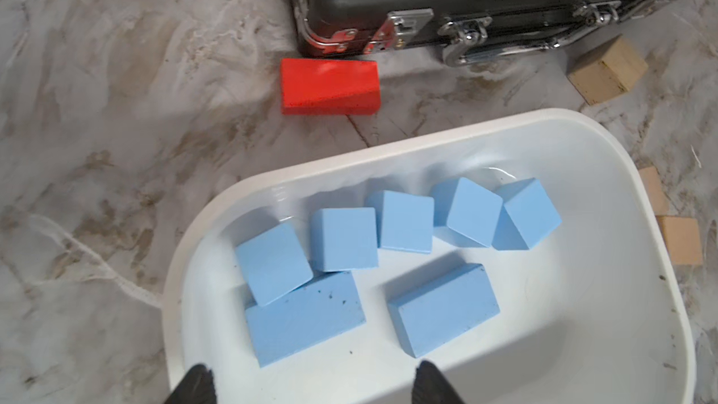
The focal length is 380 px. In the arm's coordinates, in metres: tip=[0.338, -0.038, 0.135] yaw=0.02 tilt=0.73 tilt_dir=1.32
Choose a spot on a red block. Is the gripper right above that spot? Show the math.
Red block: at (327, 86)
Going straight down, the gripper lands at: (267, 317)
Offset right in the picture: about 0.032 m
Offset up in the picture: about 0.120 m
Picture right, in the arm's axes = (cos(yaw), sin(yaw)) = (cos(0.02), sin(0.02)) = (1.000, 0.020)
Picture up, in the arm's axes = (-sin(yaw), cos(yaw)) = (-0.020, 1.000)
Move = offset right * picture right + offset up * picture up = 0.032 * (1.000, 0.020) + 0.120 * (-0.020, 1.000) = (0.030, 0.121) m
Goal = tip + move = (0.338, -0.038) + (0.030, 0.121) = (0.368, 0.083) m
Length of the move = sqrt(0.030^2 + 0.121^2) = 0.125 m
Lined up (within 0.02 m)? 0.125 >= 0.02, so no
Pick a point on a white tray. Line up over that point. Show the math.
White tray: at (573, 375)
Going straight down, the gripper lands at: (267, 317)
Offset right in the picture: about 0.187 m
Offset up in the picture: about -0.038 m
Picture right, in the arm's axes = (cos(yaw), sin(yaw)) = (cos(0.02), sin(0.02)) = (1.000, 0.020)
Picture up, in the arm's axes = (-sin(yaw), cos(yaw)) = (-0.020, 1.000)
Move = offset right * picture right + offset up * picture up = 0.187 * (1.000, 0.020) + (-0.038) * (-0.020, 1.000) = (0.188, -0.034) m
Goal = tip + move = (0.338, -0.038) + (0.188, -0.034) = (0.526, -0.072) m
Length of the move = sqrt(0.188^2 + (-0.034)^2) = 0.191 m
Already lined up (within 0.02 m)? 0.191 >= 0.02, so no
